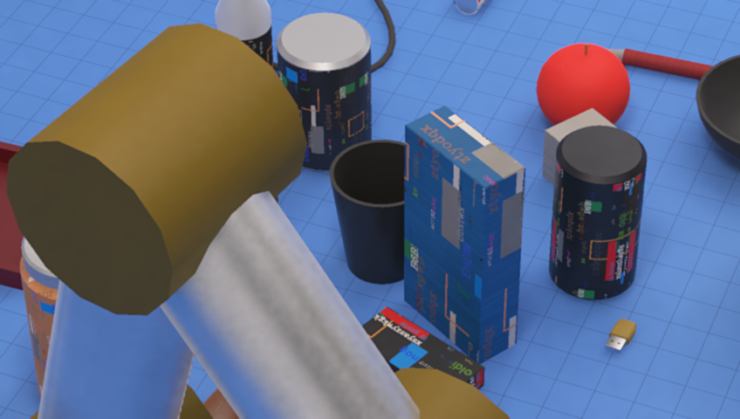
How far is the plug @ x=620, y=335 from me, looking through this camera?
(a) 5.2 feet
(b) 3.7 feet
a
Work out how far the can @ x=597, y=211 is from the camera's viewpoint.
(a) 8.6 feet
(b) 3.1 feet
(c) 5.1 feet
c
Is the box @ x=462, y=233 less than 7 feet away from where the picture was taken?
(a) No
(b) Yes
b
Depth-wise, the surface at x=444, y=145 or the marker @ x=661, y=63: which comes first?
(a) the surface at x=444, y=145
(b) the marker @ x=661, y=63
a
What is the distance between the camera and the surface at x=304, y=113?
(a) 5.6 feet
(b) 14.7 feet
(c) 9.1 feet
a
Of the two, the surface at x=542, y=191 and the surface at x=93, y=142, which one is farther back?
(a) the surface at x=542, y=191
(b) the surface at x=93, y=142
a
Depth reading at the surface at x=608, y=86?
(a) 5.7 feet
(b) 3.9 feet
a
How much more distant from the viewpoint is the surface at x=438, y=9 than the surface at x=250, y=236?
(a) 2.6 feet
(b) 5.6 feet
a
